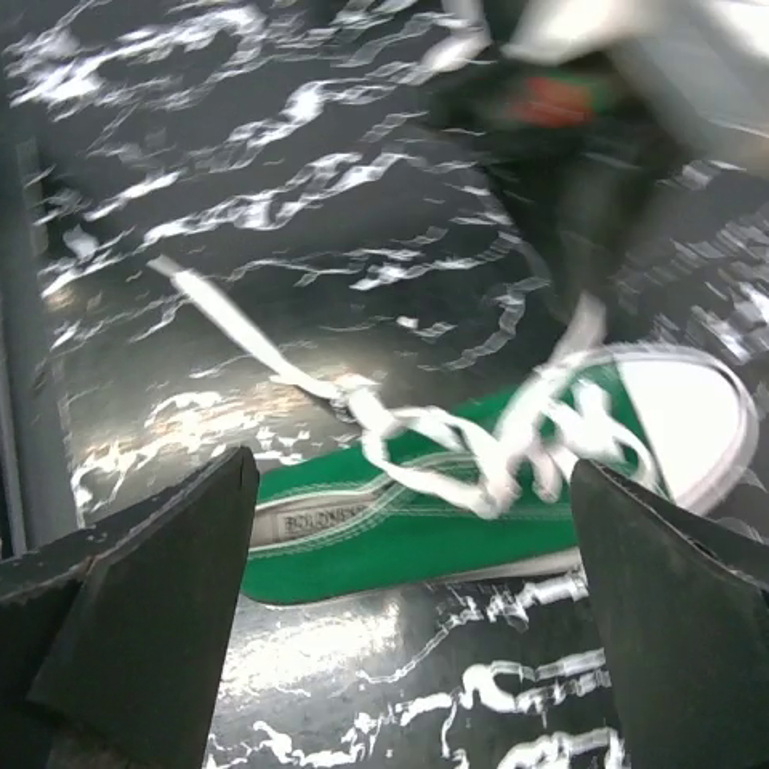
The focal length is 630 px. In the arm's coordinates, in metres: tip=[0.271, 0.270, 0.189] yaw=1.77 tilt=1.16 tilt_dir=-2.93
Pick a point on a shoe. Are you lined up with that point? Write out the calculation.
Shoe: at (657, 412)
Where the gripper would land if it went straight down: (419, 519)
Error right in the picture ≈ 0.109 m
Error up in the picture ≈ 0.047 m
Picture right, in the arm's axes = (cos(yaw), sin(yaw)) = (cos(1.77), sin(1.77)) = (-0.198, 0.980)
Picture up, in the arm's axes = (-sin(yaw), cos(yaw)) = (-0.980, -0.198)
Move = error right · picture right + error up · picture up = 0.109 · (-0.198, 0.980) + 0.047 · (-0.980, -0.198) = (-0.068, 0.098) m
New position = tip + move = (0.271, 0.270) + (-0.068, 0.098) = (0.203, 0.368) m
Length of the move = √((-0.068)² + 0.098²) = 0.119 m
Lined up (within 0.02 m)? 0.119 ≥ 0.02, so no
